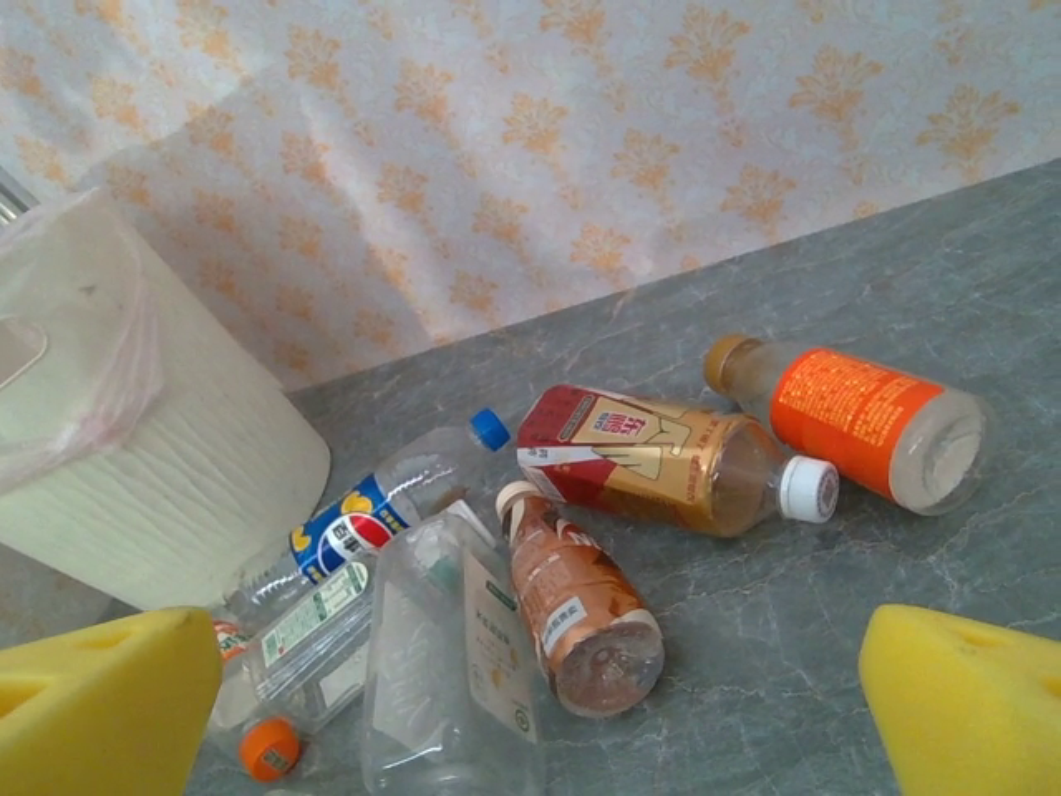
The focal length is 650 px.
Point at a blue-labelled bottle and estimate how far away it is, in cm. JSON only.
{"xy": [428, 473], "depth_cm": 46.0}
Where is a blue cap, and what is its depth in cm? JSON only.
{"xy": [488, 427], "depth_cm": 47.1}
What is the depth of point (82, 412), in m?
0.434
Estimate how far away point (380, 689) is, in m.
0.290
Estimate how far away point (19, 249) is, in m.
0.405
